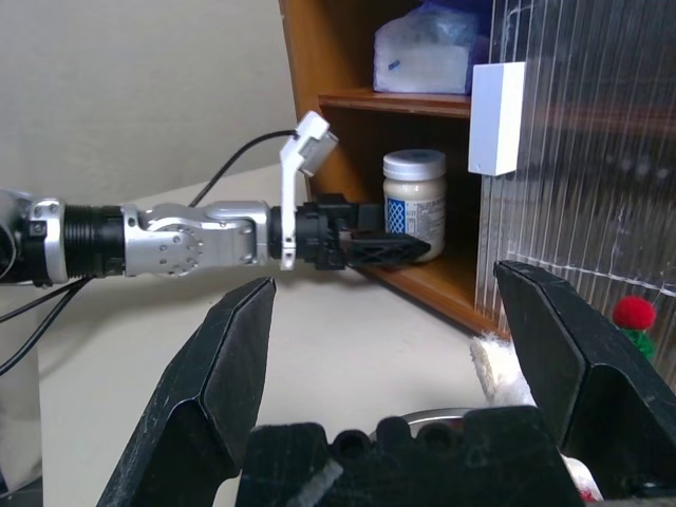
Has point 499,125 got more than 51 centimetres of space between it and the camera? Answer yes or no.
No

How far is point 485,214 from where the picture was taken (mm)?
Approximately 252 millimetres

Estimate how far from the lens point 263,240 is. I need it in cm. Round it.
Approximately 33 centimetres

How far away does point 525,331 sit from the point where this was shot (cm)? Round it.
Approximately 9 centimetres

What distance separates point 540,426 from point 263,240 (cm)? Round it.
Approximately 29 centimetres

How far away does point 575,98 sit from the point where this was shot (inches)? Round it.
Approximately 8 inches

